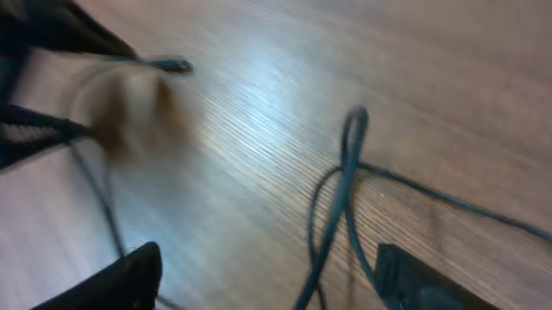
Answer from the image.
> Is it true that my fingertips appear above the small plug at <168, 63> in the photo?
no
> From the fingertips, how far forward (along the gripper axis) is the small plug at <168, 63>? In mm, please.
about 184 mm
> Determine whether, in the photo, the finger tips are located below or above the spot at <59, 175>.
below
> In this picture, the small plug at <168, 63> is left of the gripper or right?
left
